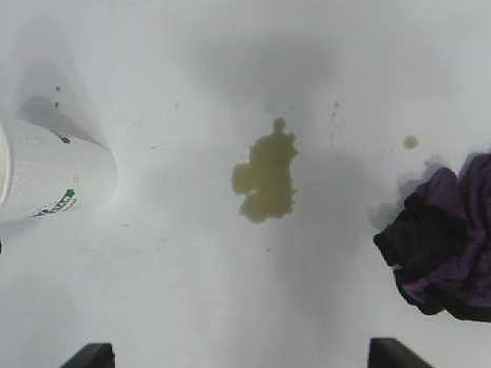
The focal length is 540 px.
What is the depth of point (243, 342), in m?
0.397
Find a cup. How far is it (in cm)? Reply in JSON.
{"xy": [14, 169], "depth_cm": 33.6}
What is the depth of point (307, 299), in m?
0.370
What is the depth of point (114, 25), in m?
0.464
